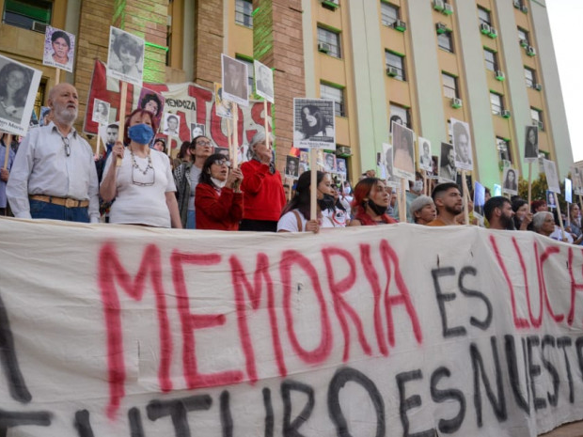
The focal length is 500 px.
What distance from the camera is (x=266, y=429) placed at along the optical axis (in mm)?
2366

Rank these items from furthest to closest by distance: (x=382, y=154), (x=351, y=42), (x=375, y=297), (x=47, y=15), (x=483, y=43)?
(x=483, y=43)
(x=351, y=42)
(x=47, y=15)
(x=382, y=154)
(x=375, y=297)

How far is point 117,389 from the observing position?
2.07 m

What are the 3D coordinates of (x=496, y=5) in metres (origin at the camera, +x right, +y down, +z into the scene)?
(9.54, -10.00, 23.70)

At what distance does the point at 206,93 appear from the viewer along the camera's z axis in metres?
10.2

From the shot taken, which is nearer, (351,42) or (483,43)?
(351,42)

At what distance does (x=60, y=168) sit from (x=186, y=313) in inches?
63.8

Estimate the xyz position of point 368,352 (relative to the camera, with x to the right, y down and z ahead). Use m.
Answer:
(0.42, 0.75, 2.82)

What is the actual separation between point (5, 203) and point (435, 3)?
2073 centimetres

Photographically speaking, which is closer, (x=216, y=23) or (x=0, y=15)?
(x=0, y=15)

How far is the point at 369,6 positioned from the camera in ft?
61.0

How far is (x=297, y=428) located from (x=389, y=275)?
1.09 metres

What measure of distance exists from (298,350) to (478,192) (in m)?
7.58

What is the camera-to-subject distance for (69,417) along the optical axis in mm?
1945

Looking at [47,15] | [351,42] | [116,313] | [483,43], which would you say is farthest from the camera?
[483,43]

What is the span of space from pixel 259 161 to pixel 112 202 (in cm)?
143

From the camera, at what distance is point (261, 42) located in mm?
11467

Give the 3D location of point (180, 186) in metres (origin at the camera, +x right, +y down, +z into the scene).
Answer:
(-1.07, -0.31, 4.70)

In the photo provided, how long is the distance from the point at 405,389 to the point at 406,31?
19245 mm

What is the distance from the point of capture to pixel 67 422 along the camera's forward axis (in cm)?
193

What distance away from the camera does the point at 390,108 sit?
18.6m

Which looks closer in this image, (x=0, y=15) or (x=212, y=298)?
(x=212, y=298)

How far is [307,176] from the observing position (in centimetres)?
422
